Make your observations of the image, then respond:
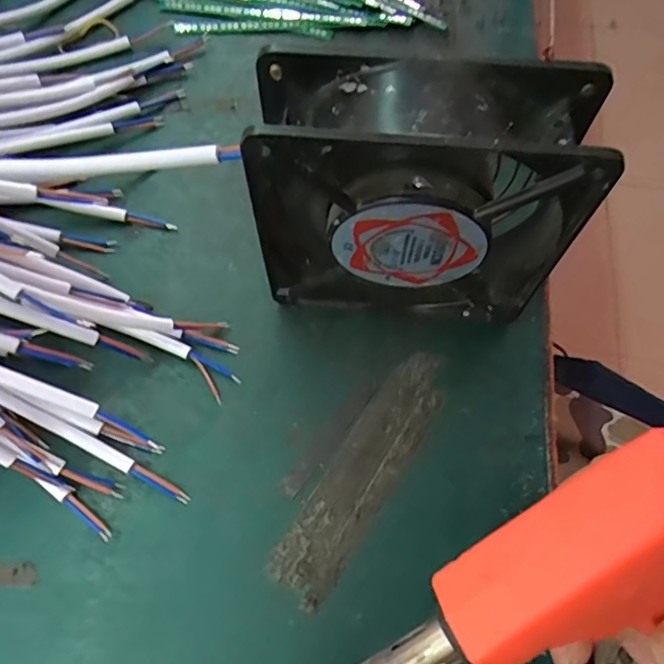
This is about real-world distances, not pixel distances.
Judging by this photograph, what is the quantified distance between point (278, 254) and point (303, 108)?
6.8cm

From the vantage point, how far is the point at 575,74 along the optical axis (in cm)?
18.2

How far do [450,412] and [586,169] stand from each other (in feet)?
0.416

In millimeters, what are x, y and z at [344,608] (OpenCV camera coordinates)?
(5, 113, 228)

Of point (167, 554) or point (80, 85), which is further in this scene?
point (80, 85)

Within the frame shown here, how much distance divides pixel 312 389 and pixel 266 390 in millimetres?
22

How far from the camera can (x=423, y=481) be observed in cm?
24.9

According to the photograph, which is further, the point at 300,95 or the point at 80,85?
the point at 80,85

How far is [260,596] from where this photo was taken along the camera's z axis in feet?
0.755

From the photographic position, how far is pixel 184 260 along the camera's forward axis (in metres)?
0.296

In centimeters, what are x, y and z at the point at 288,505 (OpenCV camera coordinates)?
(-1.9, 7.6, 24.5)

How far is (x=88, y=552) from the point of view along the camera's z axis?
9.28 inches

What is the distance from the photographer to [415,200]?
0.196m

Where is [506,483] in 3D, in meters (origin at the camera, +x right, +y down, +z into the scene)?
(0.077, 0.067, 0.248)

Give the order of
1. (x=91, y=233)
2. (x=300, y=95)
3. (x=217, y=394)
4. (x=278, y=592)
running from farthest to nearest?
(x=91, y=233)
(x=217, y=394)
(x=278, y=592)
(x=300, y=95)

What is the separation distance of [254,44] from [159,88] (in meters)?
0.069

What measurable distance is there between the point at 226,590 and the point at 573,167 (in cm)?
20.6

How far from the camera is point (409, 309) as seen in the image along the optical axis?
0.926 ft

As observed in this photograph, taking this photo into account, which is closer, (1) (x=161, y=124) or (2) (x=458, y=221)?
(2) (x=458, y=221)

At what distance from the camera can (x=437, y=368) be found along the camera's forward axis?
0.883 ft

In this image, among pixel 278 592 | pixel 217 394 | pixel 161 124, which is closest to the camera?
pixel 278 592

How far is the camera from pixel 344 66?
0.189 m

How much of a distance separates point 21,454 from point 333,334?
0.474ft
